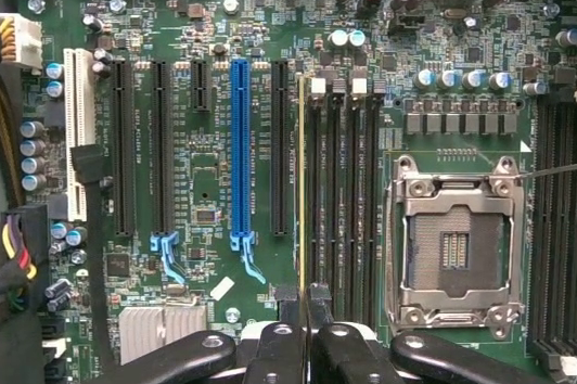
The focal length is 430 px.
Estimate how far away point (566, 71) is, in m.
0.227
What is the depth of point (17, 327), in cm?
19.1
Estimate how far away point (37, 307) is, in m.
0.217
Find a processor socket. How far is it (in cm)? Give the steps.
Position in the image: (456, 244)
Opposite edges: (454, 175), (454, 325)
Size in the image = 325 - 175 = 150 px
Actual size: about 8.3 cm
Distance from the camera = focal length * actual size / size in the image = 430 * 8.3 / 150 = 23.8 cm
